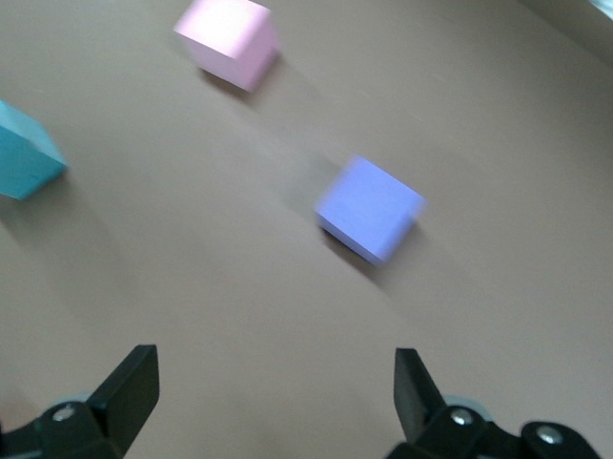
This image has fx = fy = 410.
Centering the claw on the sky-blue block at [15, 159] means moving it 0.256 m to the left and 0.081 m up.
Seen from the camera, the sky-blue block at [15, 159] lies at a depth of 0.372 m.
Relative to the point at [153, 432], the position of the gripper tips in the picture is higher.
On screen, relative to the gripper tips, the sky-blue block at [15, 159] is higher.
